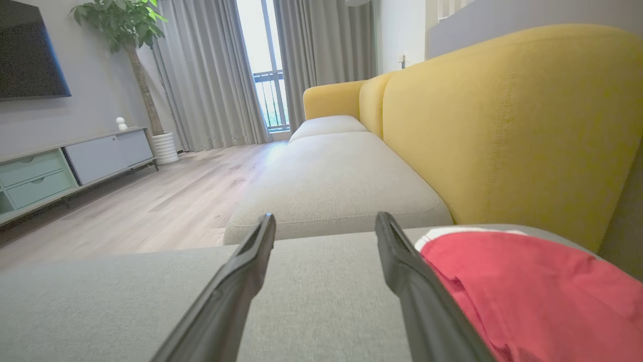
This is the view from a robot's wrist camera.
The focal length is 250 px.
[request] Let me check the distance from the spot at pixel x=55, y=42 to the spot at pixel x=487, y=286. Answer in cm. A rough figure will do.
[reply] around 340 cm
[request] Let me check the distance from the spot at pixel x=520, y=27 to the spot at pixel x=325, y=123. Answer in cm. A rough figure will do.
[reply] around 143 cm
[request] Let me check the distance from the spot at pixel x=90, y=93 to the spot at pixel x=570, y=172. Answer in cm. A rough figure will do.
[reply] around 347 cm
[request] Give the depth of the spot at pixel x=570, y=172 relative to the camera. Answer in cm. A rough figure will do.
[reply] around 45 cm
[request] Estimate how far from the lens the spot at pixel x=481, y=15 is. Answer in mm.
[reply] around 921 mm
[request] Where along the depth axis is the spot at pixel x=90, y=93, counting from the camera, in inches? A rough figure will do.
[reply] around 92 in
